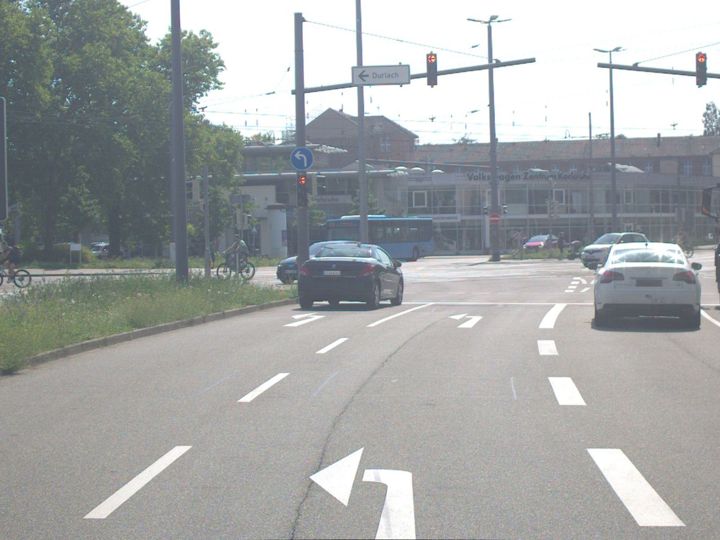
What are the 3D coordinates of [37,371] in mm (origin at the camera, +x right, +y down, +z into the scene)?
(-3611, 1133, 17287)

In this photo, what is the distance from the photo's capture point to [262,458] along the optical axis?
35.7 feet

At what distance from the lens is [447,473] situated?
1010 cm

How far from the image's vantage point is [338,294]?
32.4 meters

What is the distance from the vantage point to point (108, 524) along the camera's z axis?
828 centimetres

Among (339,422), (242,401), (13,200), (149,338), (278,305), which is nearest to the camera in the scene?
(339,422)

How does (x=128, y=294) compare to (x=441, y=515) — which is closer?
(x=441, y=515)

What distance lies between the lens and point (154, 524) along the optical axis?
8.38 metres

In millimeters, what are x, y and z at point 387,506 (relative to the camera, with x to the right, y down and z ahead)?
(157, 1359, 8914)

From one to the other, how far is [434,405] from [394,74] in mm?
26038

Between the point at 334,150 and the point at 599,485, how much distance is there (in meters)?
30.5

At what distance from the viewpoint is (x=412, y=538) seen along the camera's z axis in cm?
794

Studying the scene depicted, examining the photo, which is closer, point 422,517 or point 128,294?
point 422,517

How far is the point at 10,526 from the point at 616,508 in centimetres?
341

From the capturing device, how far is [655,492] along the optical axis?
31.1 feet

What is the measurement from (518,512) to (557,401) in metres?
6.01

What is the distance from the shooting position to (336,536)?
8.04m

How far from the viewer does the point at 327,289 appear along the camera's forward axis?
32422 millimetres

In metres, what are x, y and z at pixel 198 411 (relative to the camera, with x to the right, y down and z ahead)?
(-1.43, 1.25, 13.65)

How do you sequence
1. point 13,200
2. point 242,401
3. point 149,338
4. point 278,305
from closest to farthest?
1. point 242,401
2. point 13,200
3. point 149,338
4. point 278,305

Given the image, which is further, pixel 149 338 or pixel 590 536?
pixel 149 338

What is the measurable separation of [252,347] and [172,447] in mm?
9893

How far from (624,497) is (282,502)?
2.07m
